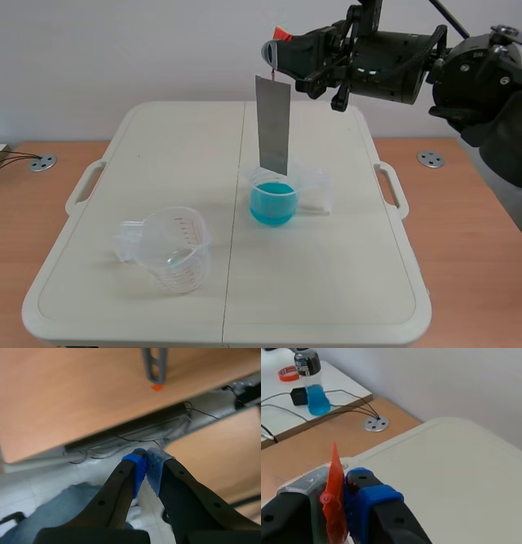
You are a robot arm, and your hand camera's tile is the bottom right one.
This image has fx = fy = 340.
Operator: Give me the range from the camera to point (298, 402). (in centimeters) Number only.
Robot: 109.5
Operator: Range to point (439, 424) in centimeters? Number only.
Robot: 59.3
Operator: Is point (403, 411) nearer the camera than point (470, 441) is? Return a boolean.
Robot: False
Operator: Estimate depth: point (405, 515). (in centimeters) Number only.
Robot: 9.4
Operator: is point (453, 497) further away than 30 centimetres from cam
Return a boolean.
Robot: True
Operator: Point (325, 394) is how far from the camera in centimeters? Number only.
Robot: 114.1
